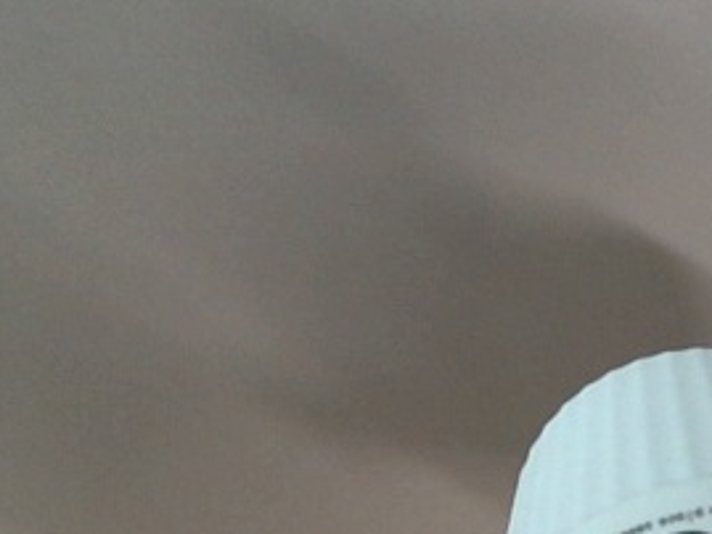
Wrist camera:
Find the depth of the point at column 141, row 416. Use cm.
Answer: 36 centimeters
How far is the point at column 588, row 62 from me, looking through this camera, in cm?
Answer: 28 centimeters
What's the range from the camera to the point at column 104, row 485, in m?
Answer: 0.37 meters
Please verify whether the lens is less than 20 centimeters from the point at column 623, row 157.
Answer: no
